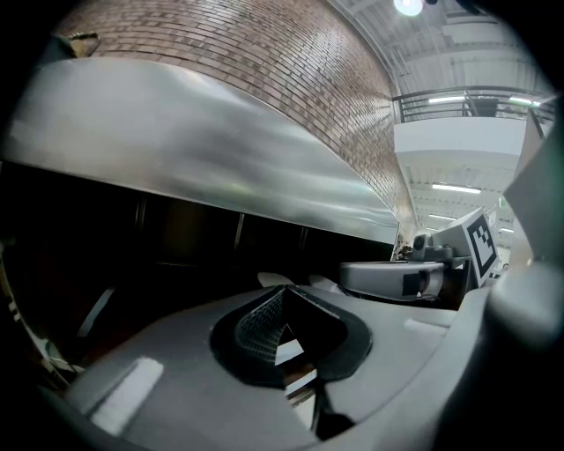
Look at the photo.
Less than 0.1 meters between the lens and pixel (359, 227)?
no
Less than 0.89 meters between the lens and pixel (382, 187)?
no
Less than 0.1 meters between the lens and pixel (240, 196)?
yes
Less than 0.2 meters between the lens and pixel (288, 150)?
yes
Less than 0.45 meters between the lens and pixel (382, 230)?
yes
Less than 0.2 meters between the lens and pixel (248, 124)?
yes
